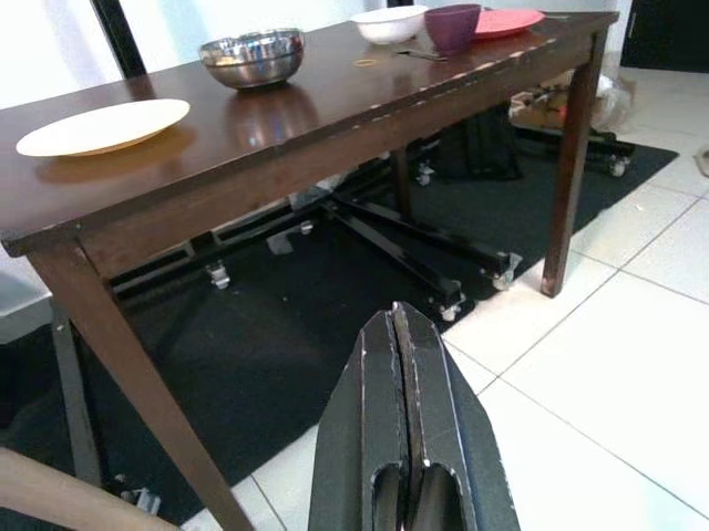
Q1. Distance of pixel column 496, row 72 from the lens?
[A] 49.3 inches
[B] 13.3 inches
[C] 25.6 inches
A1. [C]

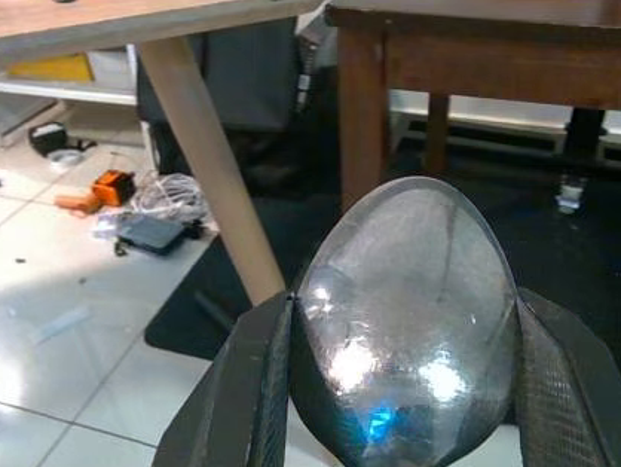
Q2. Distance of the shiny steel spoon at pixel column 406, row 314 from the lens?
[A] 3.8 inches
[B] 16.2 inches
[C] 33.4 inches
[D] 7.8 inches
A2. [A]

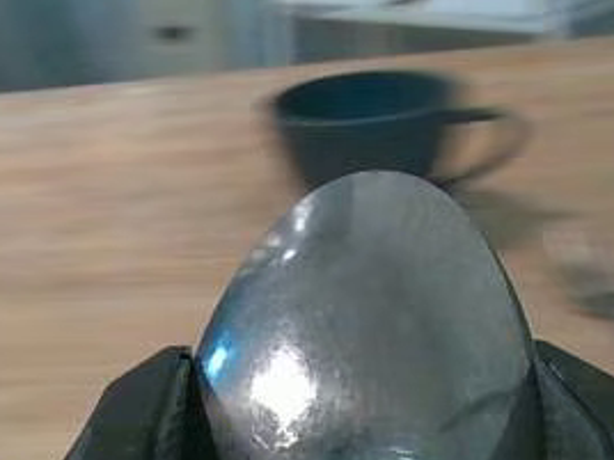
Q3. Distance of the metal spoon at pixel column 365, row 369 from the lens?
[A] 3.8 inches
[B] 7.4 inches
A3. [A]

